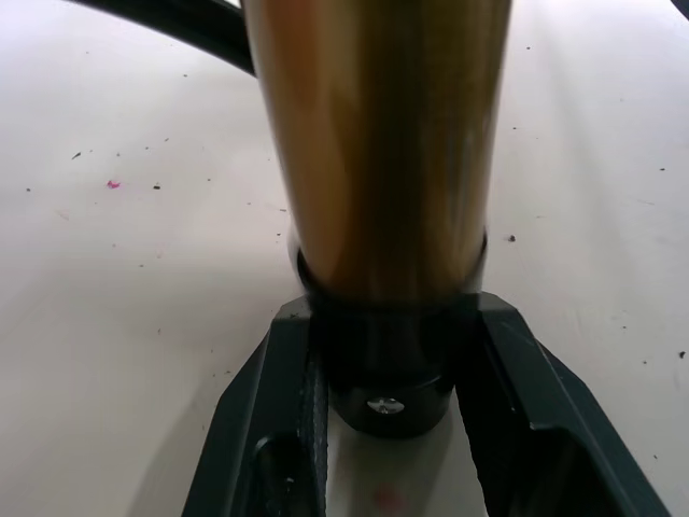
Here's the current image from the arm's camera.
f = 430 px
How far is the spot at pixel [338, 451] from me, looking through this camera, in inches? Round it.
4
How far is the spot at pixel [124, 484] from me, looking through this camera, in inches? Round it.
3
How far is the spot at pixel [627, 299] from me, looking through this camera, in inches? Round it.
4
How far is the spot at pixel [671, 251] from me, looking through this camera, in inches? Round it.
5
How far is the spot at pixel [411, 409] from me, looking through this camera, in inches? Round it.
3
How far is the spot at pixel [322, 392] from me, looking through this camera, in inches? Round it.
3
